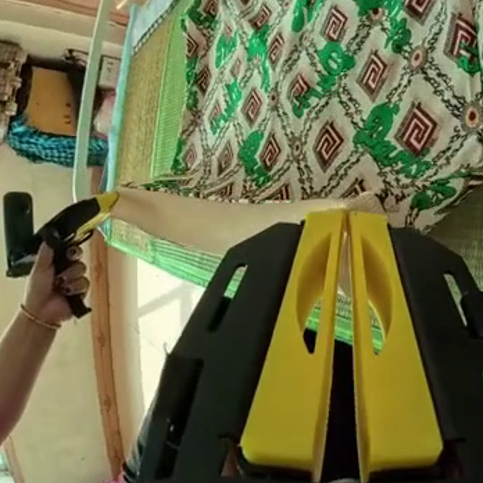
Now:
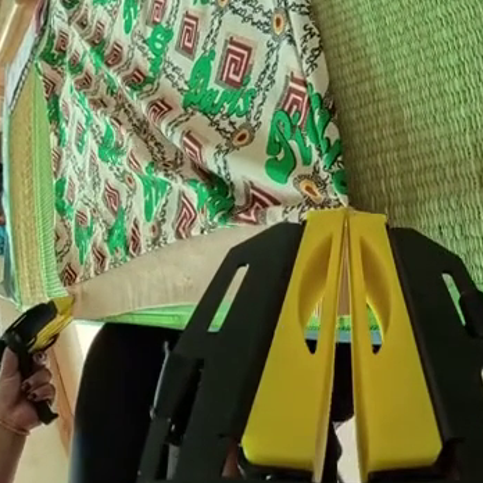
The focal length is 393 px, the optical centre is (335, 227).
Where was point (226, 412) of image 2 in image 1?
on the gripper
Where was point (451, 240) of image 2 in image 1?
out of view
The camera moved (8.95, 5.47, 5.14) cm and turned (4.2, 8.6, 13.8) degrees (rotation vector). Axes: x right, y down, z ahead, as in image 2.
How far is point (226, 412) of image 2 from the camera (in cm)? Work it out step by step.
Same point in image 1: it moves with the camera, so can't triangulate
Depth ≈ 6.5 cm
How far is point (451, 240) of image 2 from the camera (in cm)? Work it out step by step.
Same point in image 1: out of view, so can't triangulate
Depth ≈ 19.5 cm
